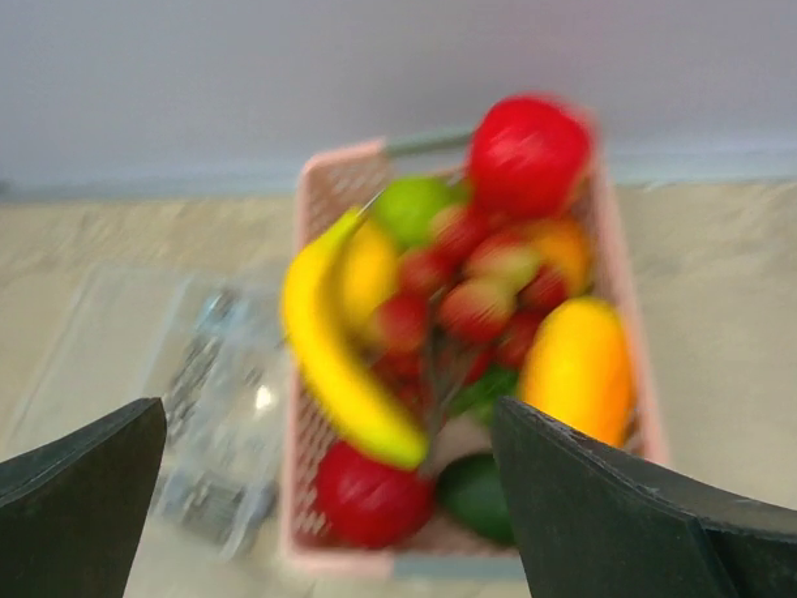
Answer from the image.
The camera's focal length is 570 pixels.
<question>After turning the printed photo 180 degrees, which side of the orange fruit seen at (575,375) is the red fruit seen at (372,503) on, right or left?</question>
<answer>right</answer>
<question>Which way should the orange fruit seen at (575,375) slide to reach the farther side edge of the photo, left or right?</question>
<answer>left</answer>
